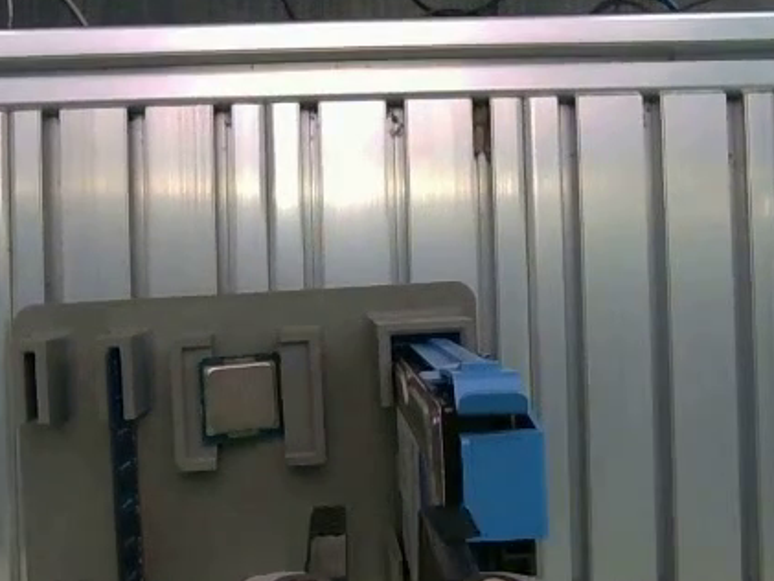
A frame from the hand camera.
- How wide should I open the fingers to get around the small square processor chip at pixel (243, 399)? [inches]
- ~1.3 in.
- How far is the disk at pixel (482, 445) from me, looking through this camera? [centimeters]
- ~17.6 cm.
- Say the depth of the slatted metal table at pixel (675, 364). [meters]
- ~0.338 m.
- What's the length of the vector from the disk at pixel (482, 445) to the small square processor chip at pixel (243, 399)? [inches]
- ~6.3 in.
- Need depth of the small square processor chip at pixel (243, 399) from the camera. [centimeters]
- ~31.7 cm.
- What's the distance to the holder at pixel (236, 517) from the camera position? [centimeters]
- ~32.4 cm.
